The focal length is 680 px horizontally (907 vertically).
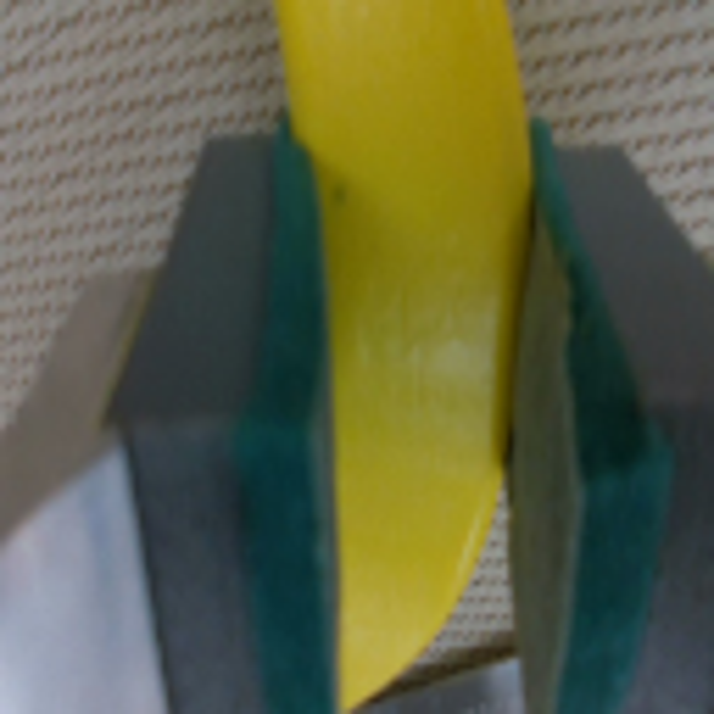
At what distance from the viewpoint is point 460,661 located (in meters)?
0.109

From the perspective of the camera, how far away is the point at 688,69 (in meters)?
0.072

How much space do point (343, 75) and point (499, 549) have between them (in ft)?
0.207

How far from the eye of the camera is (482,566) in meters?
0.100

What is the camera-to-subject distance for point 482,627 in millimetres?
106

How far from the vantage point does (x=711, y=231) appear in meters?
0.079

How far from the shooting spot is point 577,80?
71 mm

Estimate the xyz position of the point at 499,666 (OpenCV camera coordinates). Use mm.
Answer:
(22, 35, 107)

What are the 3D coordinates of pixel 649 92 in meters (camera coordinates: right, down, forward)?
(0.031, -0.022, 0.072)

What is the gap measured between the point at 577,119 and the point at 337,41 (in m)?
0.033

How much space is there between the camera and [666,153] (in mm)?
75

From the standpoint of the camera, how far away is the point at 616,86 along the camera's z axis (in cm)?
7.2

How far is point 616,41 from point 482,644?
6.9 centimetres
